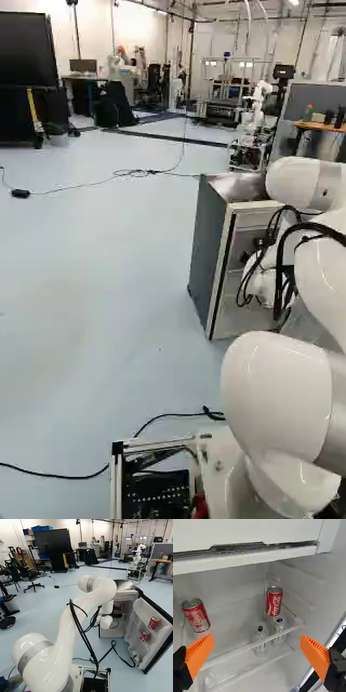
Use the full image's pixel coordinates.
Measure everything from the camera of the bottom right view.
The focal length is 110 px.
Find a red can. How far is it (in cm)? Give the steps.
Location: (196, 616)
Edges: (189, 600), (202, 632)
Span in pixels = √((202 - 189)² + (632 - 600)²) = 35 px
Actual span ≈ 11.0 cm
Distance from the camera = focal length × actual span / span in pixels = 110 × 11.0 / 35 = 34.6 cm
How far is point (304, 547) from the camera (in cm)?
21.6
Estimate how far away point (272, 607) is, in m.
0.396
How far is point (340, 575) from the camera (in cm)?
24.7
